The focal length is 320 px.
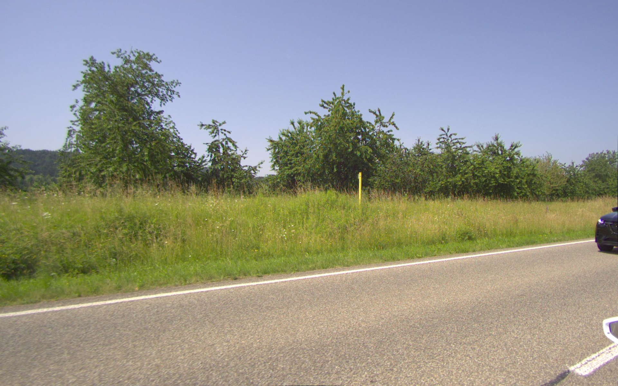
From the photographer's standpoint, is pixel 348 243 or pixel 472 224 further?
pixel 472 224

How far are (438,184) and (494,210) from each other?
14.0 meters

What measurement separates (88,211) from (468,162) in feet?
94.8

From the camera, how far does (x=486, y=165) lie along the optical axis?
91.4 ft

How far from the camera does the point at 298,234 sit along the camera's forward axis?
31.4ft

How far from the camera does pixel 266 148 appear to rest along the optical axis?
29.1m

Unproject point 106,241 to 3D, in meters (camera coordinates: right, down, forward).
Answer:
(-4.53, 0.98, 7.02)

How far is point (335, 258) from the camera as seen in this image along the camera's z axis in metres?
7.29

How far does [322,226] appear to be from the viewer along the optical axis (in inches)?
400

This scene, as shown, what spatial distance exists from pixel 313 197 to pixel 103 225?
6479mm

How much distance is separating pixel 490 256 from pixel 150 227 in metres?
8.49

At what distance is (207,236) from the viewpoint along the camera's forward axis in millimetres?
8179

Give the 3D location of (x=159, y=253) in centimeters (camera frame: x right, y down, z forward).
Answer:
(-347, 128, 726)

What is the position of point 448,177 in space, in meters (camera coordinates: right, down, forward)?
(12.50, -1.61, 28.96)

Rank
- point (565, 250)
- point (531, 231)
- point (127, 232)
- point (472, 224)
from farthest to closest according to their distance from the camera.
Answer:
1. point (531, 231)
2. point (472, 224)
3. point (565, 250)
4. point (127, 232)

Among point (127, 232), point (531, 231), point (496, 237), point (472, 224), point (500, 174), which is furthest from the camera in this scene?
point (500, 174)

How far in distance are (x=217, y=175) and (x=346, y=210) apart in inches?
650

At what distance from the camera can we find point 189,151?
33.0 m

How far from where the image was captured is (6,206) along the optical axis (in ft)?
25.3

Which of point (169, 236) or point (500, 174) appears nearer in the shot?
point (169, 236)

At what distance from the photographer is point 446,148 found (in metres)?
29.7

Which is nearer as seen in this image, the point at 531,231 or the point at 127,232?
the point at 127,232

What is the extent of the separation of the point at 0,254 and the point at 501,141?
1453 inches
